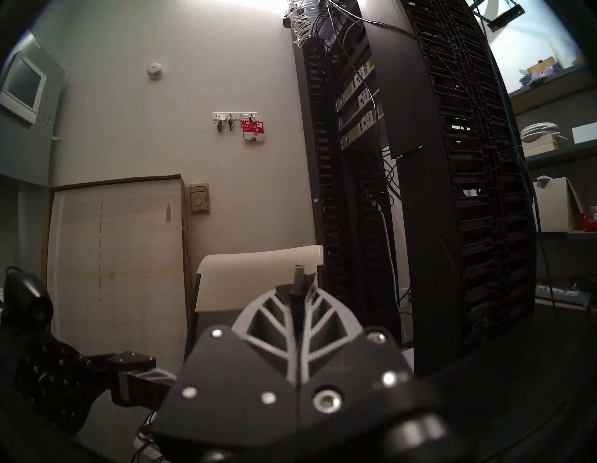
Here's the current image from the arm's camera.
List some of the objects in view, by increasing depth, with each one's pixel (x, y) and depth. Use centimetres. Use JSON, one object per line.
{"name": "black server rack", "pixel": [432, 93], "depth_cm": 37.5}
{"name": "white chair", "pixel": [225, 284], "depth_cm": 80.2}
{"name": "white cable coil", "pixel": [302, 14], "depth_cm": 89.9}
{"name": "white smoke detector", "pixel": [155, 71], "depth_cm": 94.4}
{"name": "beige wall switch", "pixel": [199, 193], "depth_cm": 99.9}

